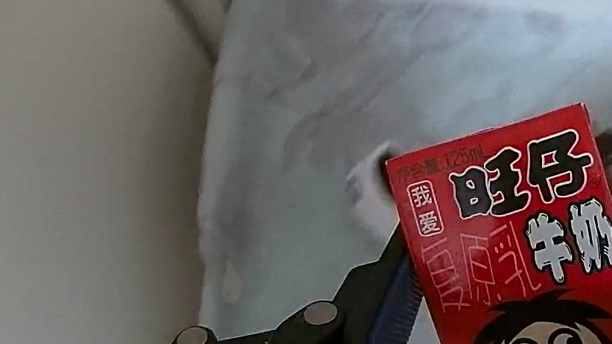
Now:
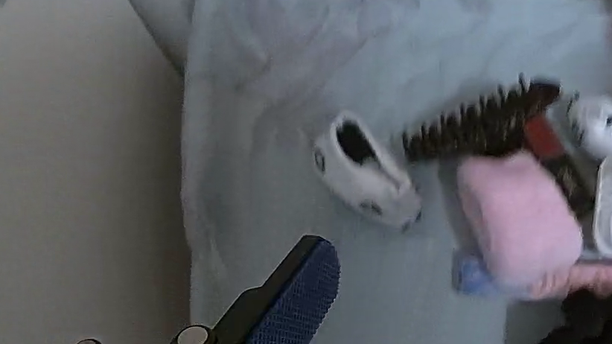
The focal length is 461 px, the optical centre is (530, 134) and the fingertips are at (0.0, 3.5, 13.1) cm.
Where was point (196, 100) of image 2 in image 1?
[224, 106]
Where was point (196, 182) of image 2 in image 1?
[215, 199]
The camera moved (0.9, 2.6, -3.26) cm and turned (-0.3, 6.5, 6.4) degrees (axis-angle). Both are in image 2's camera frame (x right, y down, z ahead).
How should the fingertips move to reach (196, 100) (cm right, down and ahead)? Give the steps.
Match in image 1: (224, 106)
Lens distortion: too large to triangulate
Depth ≈ 24.9 cm
Right of the camera ≈ -22.5 cm
Down from the camera ≈ -2.3 cm
From the fingertips = (right, down, depth) − fingertips = (-22.5, -2.3, 24.9) − (0.0, 3.5, 13.1) = (-22.5, -5.8, 11.8) cm
Between the fingers? no
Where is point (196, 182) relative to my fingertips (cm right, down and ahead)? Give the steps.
Match in image 1: (215, 199)
Lens distortion: too large to triangulate
Depth ≈ 24.3 cm
Right of the camera ≈ -22.0 cm
Down from the camera ≈ 3.2 cm
From the fingertips = (right, down, depth) − fingertips = (-22.0, 3.2, 24.3) − (0.0, 3.5, 13.1) = (-22.0, -0.3, 11.2) cm
Between the fingers? no
